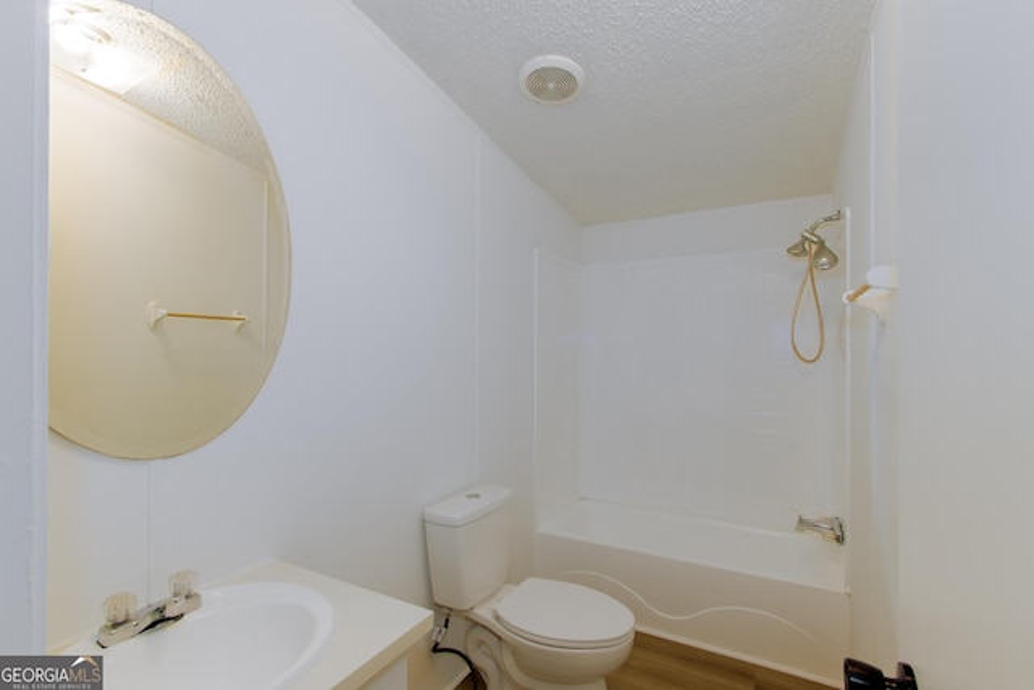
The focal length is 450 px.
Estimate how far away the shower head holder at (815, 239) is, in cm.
218.0
